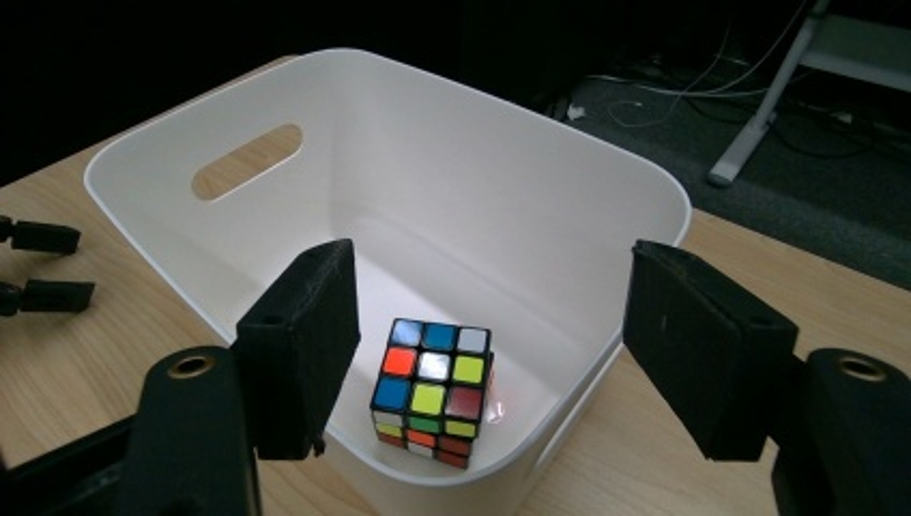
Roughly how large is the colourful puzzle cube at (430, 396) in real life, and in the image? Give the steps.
Physical size ~ 7.5 cm
Edge pixels: (416, 453), (450, 324)
Size in pixels = sqrt((450 - 416)**2 + (453 - 324)**2) = 133 px
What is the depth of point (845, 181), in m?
1.431
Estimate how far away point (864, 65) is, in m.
1.349
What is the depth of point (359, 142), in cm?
35.2
